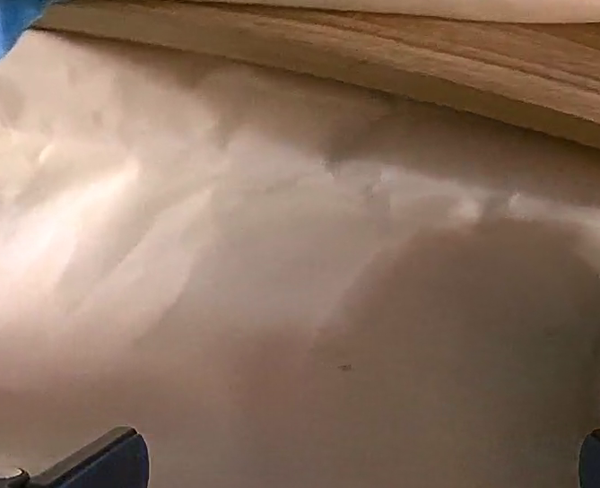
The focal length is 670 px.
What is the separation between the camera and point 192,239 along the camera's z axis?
22.4 cm

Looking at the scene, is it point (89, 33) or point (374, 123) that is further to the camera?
point (374, 123)

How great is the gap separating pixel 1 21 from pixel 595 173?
21.0cm

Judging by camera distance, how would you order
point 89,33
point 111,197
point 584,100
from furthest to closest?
1. point 111,197
2. point 89,33
3. point 584,100

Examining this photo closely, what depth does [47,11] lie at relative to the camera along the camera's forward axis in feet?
0.62

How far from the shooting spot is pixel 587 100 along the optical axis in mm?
180

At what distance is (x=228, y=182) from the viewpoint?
234 millimetres

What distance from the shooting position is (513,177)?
23.2 cm

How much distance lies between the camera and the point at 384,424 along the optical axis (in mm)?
197

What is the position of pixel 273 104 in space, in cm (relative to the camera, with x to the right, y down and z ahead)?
(-1.0, -4.9, 23.6)

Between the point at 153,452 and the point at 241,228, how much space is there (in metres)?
0.08

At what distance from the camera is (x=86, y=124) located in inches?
8.97

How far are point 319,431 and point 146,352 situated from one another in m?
0.06

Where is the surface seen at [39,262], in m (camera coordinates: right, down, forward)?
(-0.087, 0.005, 0.212)

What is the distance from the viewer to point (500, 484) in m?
0.19

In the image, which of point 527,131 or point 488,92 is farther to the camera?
point 527,131

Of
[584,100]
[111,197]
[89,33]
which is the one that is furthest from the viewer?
[111,197]

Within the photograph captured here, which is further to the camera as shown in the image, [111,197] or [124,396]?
[111,197]

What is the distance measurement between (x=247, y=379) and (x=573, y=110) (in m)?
0.12

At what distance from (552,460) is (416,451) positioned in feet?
0.14

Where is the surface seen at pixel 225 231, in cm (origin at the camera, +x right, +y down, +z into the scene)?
(-2.5, -0.4, 22.5)

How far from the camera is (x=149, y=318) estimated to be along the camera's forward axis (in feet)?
0.69

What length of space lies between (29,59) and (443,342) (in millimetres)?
164
